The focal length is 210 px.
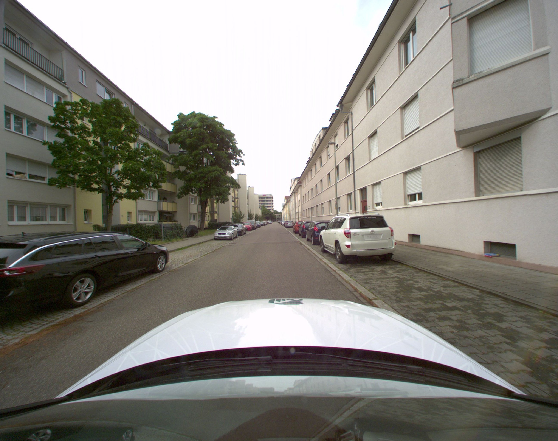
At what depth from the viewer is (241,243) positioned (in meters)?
14.8

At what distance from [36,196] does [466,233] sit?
909 inches

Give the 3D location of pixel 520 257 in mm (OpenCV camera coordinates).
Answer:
(5828, 928, 5121)

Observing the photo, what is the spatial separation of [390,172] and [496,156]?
5045mm

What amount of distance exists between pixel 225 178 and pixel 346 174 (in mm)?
15411

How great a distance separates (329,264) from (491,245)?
4603mm

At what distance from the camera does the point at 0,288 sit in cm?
348

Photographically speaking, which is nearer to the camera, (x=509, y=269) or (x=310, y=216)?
(x=509, y=269)

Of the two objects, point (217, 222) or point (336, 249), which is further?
point (217, 222)

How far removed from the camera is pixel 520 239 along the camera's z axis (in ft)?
16.8

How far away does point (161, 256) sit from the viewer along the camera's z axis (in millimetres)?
7212

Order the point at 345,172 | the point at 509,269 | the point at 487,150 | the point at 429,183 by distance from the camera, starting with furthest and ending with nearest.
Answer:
the point at 345,172
the point at 429,183
the point at 487,150
the point at 509,269

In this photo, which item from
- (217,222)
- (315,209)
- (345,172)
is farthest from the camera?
(217,222)

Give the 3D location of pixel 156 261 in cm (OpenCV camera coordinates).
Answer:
(-417, 138, 688)

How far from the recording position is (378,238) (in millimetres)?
6253

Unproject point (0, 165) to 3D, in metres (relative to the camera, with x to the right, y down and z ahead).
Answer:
(-16.10, -3.04, 11.92)

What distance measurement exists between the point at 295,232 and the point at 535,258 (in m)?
21.9

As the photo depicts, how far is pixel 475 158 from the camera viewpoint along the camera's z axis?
247 inches

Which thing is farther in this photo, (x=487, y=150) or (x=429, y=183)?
(x=429, y=183)

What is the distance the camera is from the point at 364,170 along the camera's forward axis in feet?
45.4

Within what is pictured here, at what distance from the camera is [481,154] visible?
615cm

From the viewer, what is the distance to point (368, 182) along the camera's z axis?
13.3 metres

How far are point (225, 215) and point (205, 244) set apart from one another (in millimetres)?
26474
